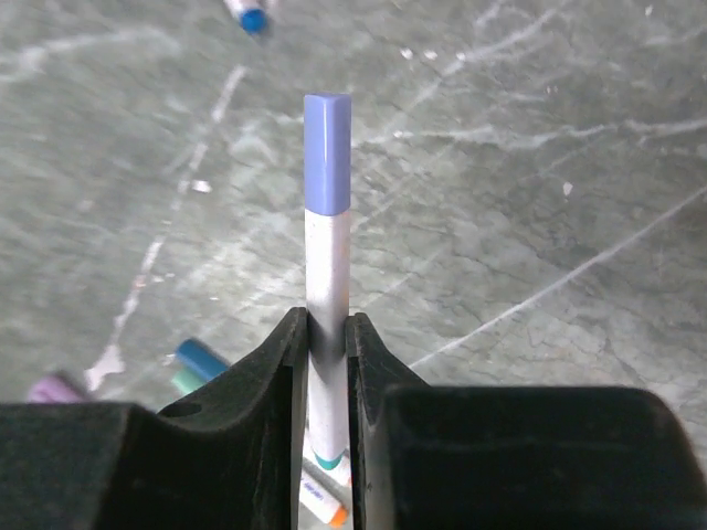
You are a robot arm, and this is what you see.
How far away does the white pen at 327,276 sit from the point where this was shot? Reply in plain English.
The white pen at 327,276 sits 0.133 m from the camera.
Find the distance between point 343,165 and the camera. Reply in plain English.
From the viewpoint of this photo, point 343,165 is 0.122 m away.
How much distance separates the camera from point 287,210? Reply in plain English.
Point 287,210 lies at roughly 0.242 m from the camera.
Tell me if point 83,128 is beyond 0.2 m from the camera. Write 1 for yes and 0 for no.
1
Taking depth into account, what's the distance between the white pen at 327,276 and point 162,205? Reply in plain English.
A straight line from the white pen at 327,276 to point 162,205 would be 0.161 m long.
